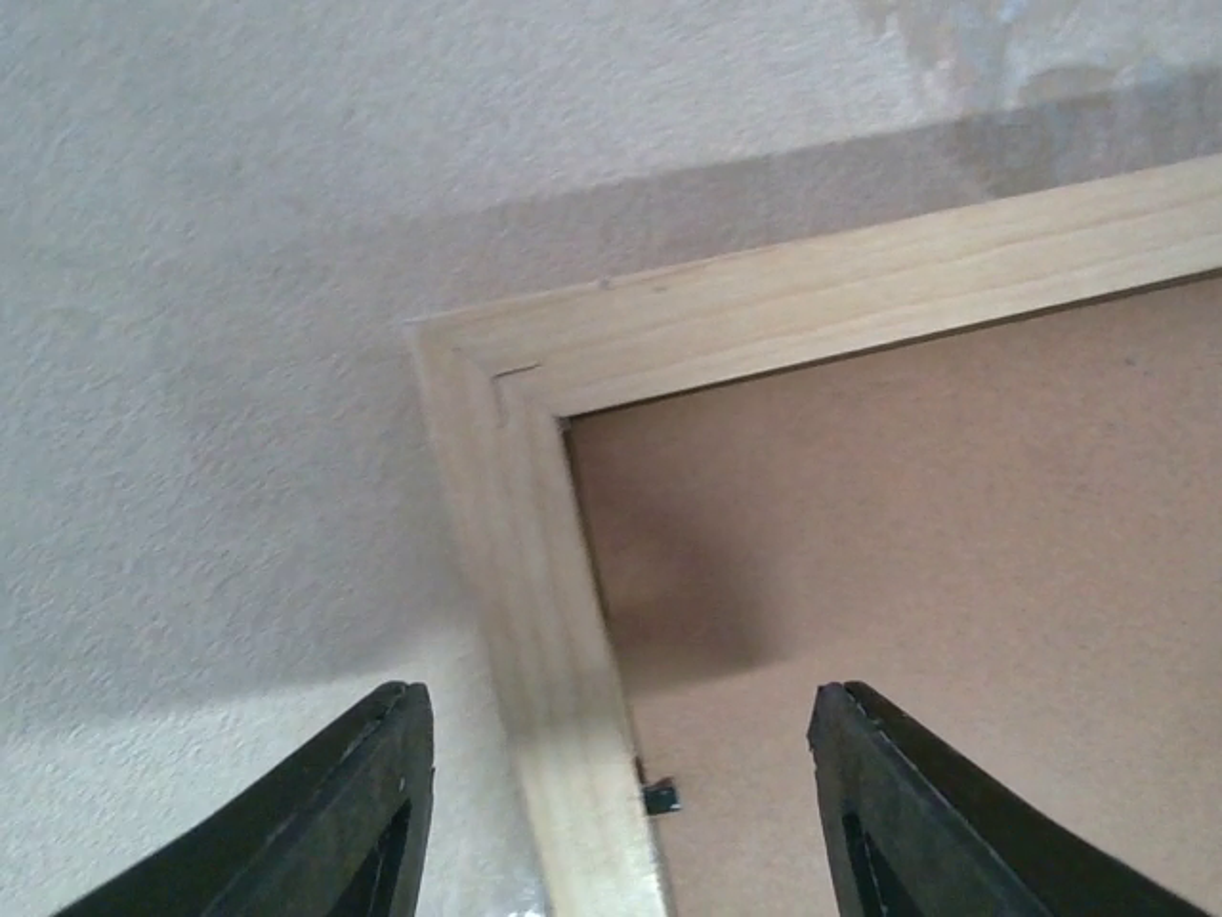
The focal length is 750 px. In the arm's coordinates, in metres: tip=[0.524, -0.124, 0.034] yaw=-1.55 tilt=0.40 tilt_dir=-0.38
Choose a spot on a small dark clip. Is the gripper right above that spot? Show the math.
Small dark clip: at (659, 791)
Going straight down, the gripper lands at: (620, 716)
Offset right in the image ≈ 0.008 m
Offset up in the image ≈ -0.017 m
Image right, in the arm's axes = (cos(yaw), sin(yaw)) = (cos(-1.55), sin(-1.55)) = (0.021, -1.000)
Image up, in the arm's axes = (-sin(yaw), cos(yaw)) = (1.000, 0.021)
Move = offset right · image right + offset up · image up = 0.008 · (0.021, -1.000) + (-0.017) · (1.000, 0.021) = (-0.017, -0.008) m
Goal = tip + move = (0.524, -0.124) + (-0.017, -0.008) = (0.507, -0.132) m
Length of the move = √((-0.017)² + (-0.008)²) = 0.019 m
Lined up (within 0.02 m)? 0.019 < 0.02, so yes
